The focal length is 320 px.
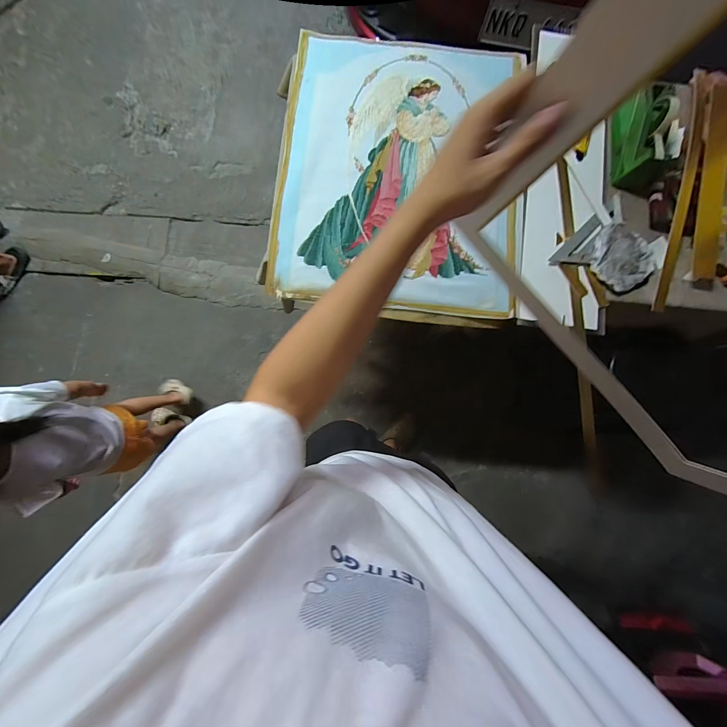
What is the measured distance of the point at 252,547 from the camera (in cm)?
18.7

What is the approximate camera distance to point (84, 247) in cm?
147.4

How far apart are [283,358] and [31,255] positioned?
1.91 metres

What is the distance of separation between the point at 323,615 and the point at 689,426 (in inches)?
73.21

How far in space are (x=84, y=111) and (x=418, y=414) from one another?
2.19 meters

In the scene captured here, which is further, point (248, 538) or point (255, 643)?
point (248, 538)

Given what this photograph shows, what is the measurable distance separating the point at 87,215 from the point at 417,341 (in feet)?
5.37

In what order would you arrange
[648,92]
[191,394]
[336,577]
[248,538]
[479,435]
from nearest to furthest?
[248,538] < [336,577] < [648,92] < [191,394] < [479,435]

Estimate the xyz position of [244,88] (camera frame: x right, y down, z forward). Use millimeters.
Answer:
(-590, -1367, 1582)

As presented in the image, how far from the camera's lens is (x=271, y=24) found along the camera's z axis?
1707 millimetres

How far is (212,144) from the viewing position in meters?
1.56

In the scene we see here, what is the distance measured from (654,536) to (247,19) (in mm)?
3326

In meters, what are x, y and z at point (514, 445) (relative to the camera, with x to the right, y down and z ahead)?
(0.675, 0.364, 1.423)

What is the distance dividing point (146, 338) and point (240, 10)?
1.73m

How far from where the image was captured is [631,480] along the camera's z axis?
1.59 meters

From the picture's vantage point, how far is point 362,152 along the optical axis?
765 millimetres

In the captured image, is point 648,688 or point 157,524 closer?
point 157,524

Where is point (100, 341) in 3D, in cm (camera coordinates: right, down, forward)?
(-118.9, -9.9, 143.9)

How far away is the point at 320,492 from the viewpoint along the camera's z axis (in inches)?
11.17

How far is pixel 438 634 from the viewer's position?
197mm

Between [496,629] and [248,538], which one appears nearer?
[248,538]

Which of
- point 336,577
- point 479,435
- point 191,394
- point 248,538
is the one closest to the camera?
point 248,538

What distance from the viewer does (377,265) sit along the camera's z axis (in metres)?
0.30
